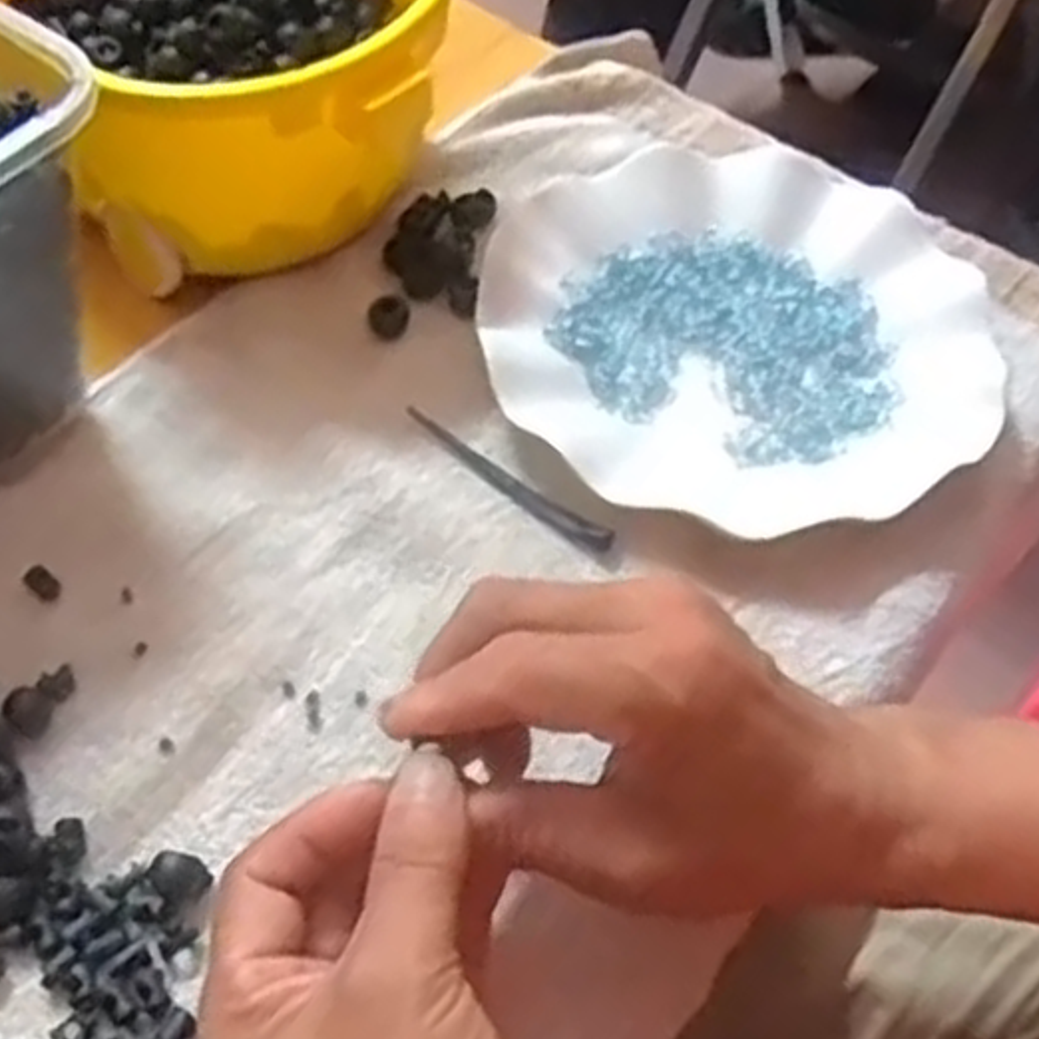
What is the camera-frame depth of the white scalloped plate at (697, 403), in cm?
51.3
